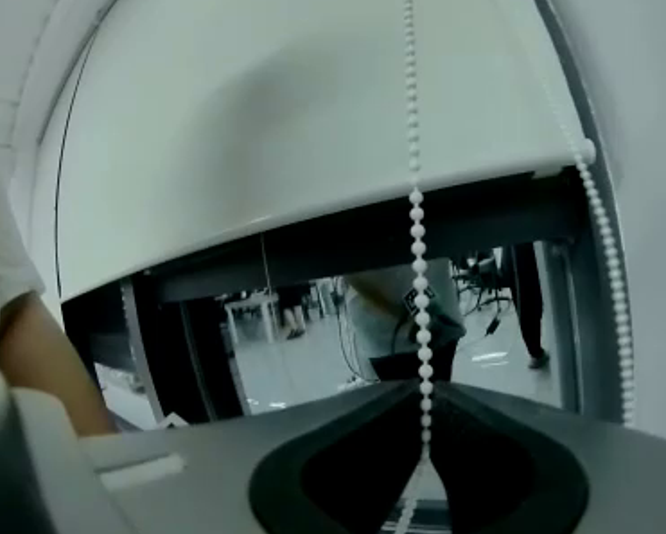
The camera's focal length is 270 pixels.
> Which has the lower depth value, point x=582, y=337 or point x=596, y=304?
Point x=596, y=304.
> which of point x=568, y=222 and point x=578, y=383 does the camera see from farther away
Point x=578, y=383.
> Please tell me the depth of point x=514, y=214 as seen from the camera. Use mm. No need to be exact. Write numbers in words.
Two hundred fifty-eight millimetres.
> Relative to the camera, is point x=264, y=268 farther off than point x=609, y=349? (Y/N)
Y.
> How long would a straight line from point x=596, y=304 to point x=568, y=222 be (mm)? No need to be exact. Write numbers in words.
One hundred three millimetres.
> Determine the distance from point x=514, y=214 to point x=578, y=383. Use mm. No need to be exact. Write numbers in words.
Two hundred eighty-nine millimetres.
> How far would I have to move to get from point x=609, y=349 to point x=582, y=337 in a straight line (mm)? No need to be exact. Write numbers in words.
Seventy-two millimetres.
